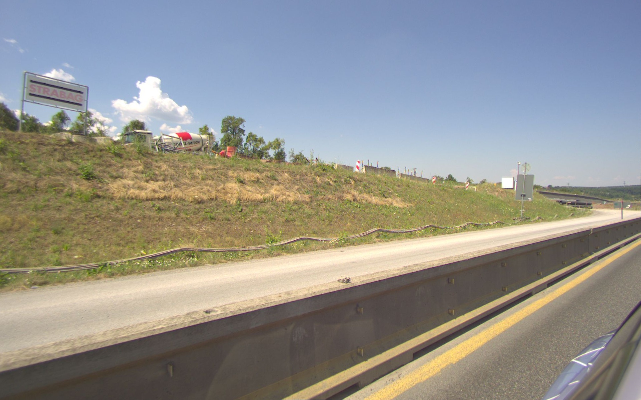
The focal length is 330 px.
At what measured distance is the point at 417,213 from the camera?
68.5ft

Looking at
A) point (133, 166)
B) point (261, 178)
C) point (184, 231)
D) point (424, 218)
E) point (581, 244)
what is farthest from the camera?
point (424, 218)

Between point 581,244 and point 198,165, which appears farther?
point 198,165

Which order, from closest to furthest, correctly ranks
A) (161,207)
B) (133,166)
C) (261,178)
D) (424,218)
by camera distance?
(161,207) → (133,166) → (261,178) → (424,218)

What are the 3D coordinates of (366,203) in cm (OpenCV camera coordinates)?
(289, 39, 1925)

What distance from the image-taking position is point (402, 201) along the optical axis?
73.8ft

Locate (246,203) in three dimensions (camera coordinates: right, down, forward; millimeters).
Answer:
(-3040, 294, 14449)

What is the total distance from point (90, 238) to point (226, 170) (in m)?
7.96

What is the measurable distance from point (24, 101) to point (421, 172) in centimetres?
2755

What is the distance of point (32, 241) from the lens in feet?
27.9

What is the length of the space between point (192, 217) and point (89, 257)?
3909mm

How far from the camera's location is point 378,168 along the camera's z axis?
28.0 meters

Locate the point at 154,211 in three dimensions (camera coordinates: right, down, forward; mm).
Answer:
(-5646, 509, 11588)

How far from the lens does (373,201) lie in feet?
66.0

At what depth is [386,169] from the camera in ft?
93.8

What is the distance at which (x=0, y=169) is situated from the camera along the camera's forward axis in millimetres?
10424

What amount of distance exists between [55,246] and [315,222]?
30.6 feet

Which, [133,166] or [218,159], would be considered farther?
[218,159]

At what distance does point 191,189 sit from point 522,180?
81.6 ft

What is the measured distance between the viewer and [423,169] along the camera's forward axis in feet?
106

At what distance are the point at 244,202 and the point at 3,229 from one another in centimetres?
772

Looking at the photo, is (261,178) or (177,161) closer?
(177,161)

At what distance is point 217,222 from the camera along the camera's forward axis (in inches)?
483
